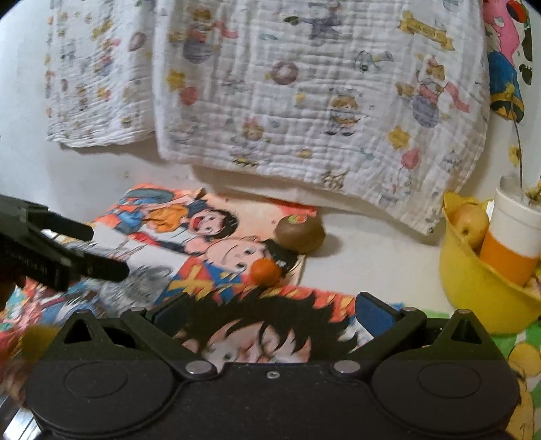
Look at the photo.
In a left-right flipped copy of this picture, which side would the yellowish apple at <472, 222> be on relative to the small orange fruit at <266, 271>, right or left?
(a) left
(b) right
(a)
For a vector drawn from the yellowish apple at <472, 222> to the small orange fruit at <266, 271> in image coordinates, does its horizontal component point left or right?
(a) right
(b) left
(b)
